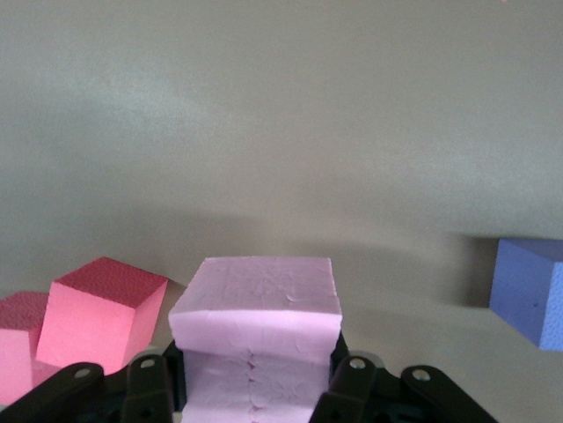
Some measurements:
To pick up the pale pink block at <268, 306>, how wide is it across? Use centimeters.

6

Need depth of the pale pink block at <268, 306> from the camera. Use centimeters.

12

